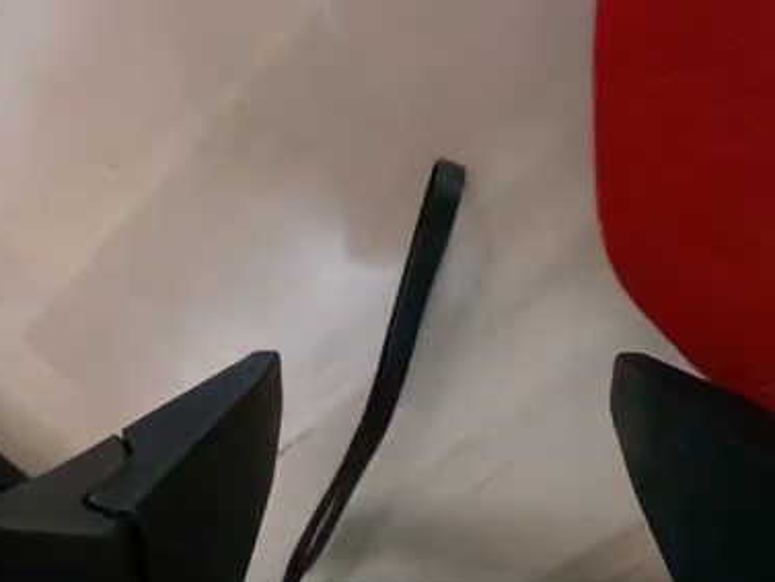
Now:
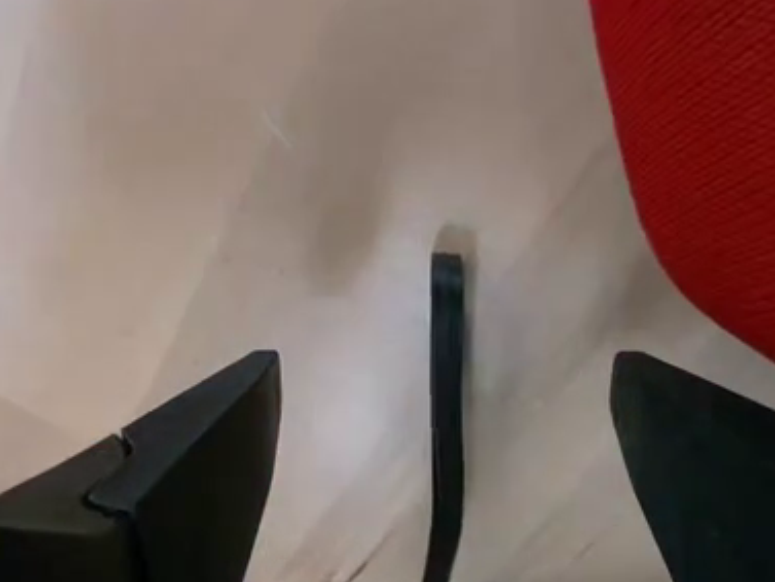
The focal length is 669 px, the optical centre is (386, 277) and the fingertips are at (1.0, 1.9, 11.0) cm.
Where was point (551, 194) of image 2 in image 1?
[555, 132]
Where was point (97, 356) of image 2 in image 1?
[75, 187]
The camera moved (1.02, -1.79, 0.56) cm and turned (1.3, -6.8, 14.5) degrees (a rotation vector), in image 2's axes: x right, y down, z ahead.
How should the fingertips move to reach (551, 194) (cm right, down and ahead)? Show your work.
In image 1: (555, 132)
Lens distortion: small
With the camera's turn undone = (555, 132) rotated by (-1.3, 6.8, -14.5) degrees = (599, 94)
Shift in y = 94 - 194 = -100 px
Pixels from centre = 94 - 277 = -183 px
Depth = (focal length · move down - pixels from centre · move ahead) / shift = (669 · (-1.79) - (-183) · 0.56) / (-100) = (-1197.51 - (-102.48)) / (-100) = -1095.03 / (-100) = 11.0 cm
Right of the camera = (x - centre x) · depth / focal length = (551 - 386) · 11.0 / 669 = 2.7 cm
Down from the camera = (y - centre y) · depth / focal length = (194 - 277) · 11.0 / 669 = -1.4 cm
From the fingertips = (right, down, depth) - fingertips = (2.7, -1.4, 11.0) - (1.0, 1.9, 11.0) = (1.7, -3.3, 0.0) cm
Between the fingers? no
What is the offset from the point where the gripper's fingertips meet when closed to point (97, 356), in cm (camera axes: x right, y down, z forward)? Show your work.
In image 1: (75, 187)
Lens distortion: small
With the camera's turn undone = (75, 187) rotated by (-1.3, 6.8, -14.5) degrees = (157, 273)
Shift in y = 273 - 356 = -83 px
Pixels from centre = 273 - 277 = -4 px
Depth = (focal length · move down - pixels from centre · move ahead) / shift = (669 · (-1.79) - (-4) · 0.56) / (-83) = (-1197.51 - (-2.24)) / (-83) = -1195.27 / (-83) = 14.4 cm
Right of the camera = (x - centre x) · depth / focal length = (97 - 386) · 14.4 / 669 = -6.2 cm
Down from the camera = (y - centre y) · depth / focal length = (356 - 277) · 14.4 / 669 = 1.7 cm
From the fingertips = (right, down, depth) - fingertips = (-6.2, 1.7, 14.4) - (1.0, 1.9, 11.0) = (-7.2, -0.2, 3.4) cm
Between the fingers? no
